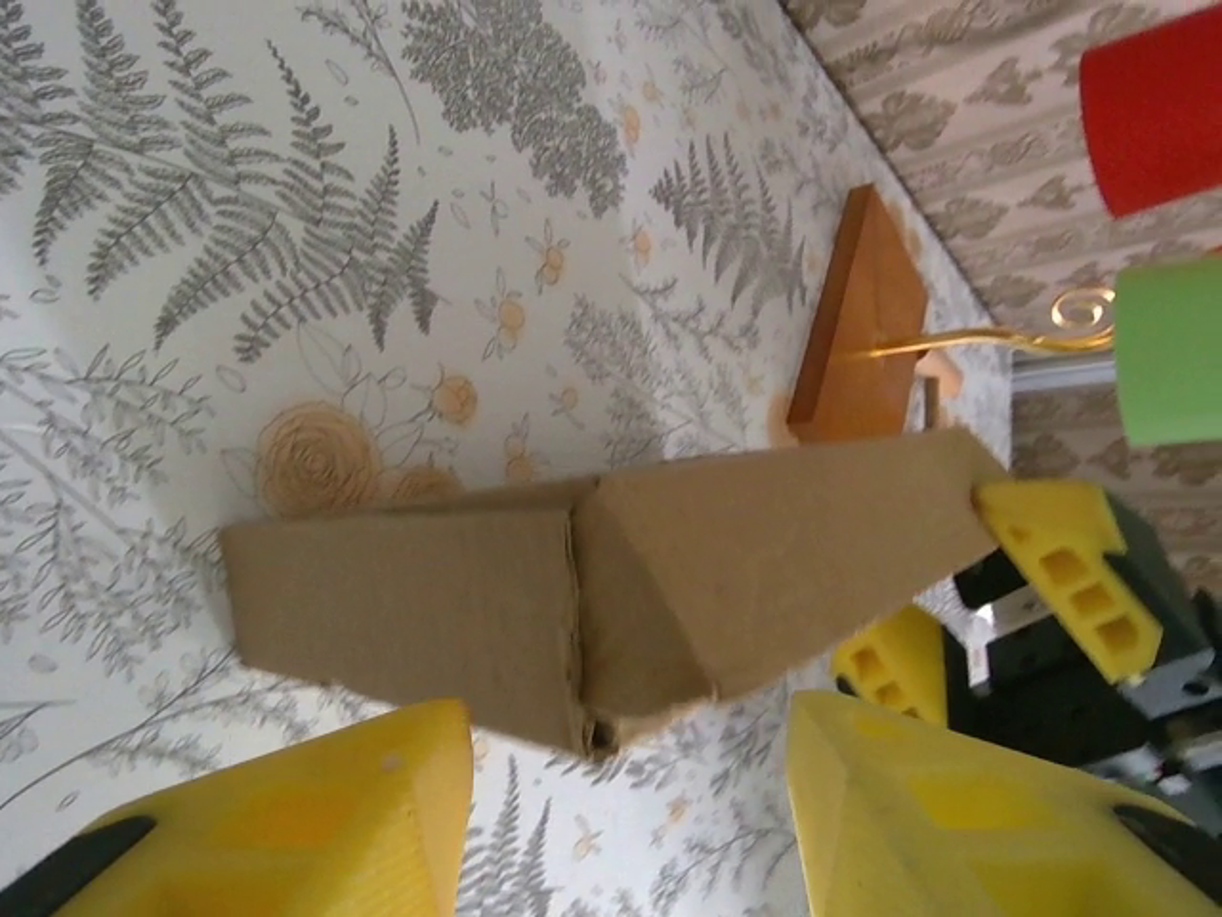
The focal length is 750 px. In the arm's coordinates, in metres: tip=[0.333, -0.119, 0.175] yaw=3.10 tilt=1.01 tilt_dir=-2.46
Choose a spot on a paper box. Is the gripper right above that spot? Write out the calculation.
Paper box: pixel (573, 593)
Spot straight below the gripper: (169, 653)
Offset right in the picture ≈ 0.009 m
Offset up in the picture ≈ 0.017 m
Picture right, in the arm's axes = (cos(yaw), sin(yaw)) = (cos(3.10), sin(3.10)) = (-0.999, 0.042)
Picture up, in the arm's axes = (-sin(yaw), cos(yaw)) = (-0.042, -0.999)
Move = offset right × picture right + offset up × picture up = 0.009 × (-0.999, 0.042) + 0.017 × (-0.042, -0.999) = (-0.010, -0.017) m
Goal = tip + move = (0.333, -0.119) + (-0.010, -0.017) = (0.323, -0.136) m
Length of the move = √((-0.010)² + (-0.017)²) = 0.01972 m
Lined up (within 0.02 m)? 0.01972 < 0.02, so yes
